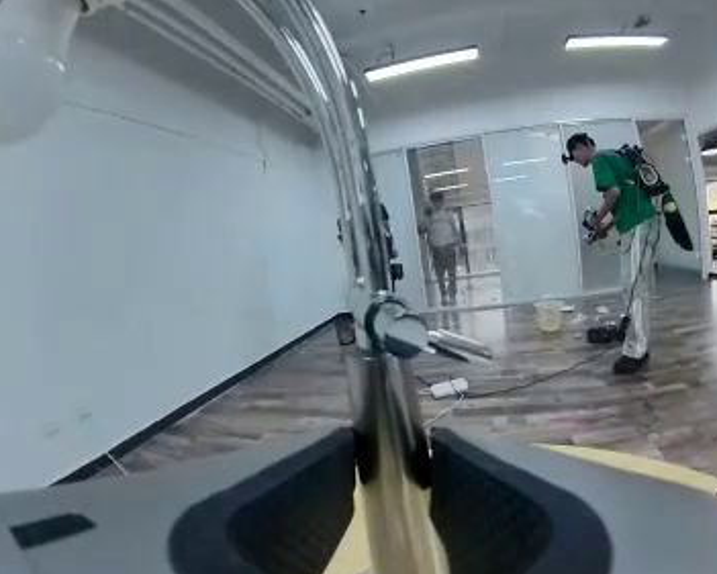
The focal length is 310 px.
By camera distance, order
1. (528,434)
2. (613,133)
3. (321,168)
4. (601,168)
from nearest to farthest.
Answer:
(528,434), (601,168), (613,133), (321,168)

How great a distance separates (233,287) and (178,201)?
964 millimetres

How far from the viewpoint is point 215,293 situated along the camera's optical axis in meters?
2.748

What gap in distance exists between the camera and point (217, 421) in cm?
210.4

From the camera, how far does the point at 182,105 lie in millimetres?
2438

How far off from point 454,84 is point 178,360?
4.933 meters

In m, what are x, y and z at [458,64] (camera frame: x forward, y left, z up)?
(3.902, -1.465, 3.395)

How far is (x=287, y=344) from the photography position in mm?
3671

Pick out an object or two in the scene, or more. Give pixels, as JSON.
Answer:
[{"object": "upright stem", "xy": [399, 564]}]

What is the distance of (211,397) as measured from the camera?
250.4 cm

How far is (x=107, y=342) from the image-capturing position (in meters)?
1.753

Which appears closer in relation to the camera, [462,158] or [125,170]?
[125,170]

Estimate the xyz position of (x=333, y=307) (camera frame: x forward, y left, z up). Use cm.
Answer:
(491.2, 39.4, -32.5)

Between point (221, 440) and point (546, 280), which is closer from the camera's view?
point (221, 440)

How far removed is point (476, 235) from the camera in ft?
13.793

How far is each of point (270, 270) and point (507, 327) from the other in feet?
8.984

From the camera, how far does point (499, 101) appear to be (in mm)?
3812

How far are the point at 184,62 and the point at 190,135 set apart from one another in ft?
2.591
